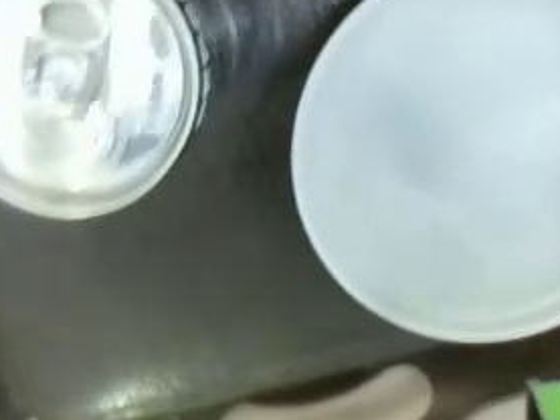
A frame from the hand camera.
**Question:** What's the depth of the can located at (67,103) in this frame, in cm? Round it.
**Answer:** Approx. 14cm

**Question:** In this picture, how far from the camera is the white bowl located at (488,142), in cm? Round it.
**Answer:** Approx. 24cm

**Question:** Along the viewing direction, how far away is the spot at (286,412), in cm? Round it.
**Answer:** Approx. 29cm

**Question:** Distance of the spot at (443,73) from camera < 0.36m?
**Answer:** Yes

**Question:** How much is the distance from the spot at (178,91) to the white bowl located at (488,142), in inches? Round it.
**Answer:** Approx. 5in

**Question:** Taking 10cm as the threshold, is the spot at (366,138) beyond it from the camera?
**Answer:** Yes

